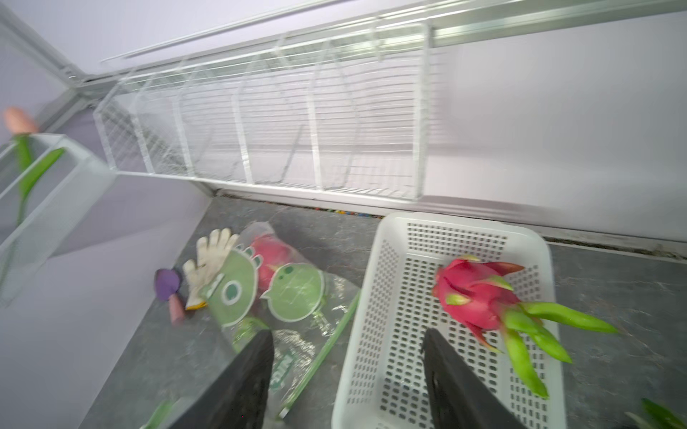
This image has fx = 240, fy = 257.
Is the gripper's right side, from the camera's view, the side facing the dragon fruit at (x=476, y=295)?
Yes
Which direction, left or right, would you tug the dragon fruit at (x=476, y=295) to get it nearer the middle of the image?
Left
